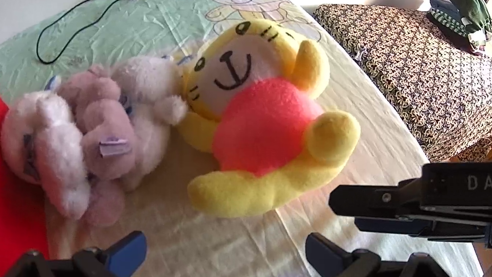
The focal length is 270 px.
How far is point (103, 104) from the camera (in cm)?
18.8
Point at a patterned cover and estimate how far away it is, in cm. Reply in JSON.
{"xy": [421, 73], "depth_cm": 49.9}
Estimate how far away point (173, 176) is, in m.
0.243
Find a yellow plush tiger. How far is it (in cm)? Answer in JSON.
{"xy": [268, 124], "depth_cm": 18.3}
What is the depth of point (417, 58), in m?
0.527
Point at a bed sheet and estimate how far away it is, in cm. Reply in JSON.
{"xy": [220, 240], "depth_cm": 21.5}
